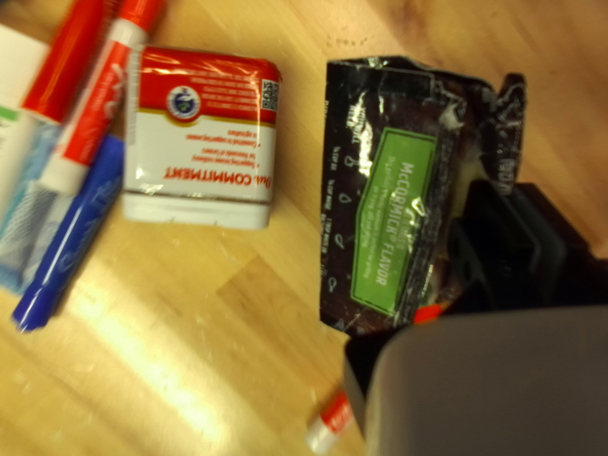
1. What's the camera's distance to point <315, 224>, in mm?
266 millimeters
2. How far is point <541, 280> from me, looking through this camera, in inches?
4.6 inches
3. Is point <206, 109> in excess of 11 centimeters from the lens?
yes
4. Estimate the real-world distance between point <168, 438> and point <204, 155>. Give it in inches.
7.1 inches
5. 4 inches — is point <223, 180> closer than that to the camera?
no
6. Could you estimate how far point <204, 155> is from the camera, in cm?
21.2 centimeters
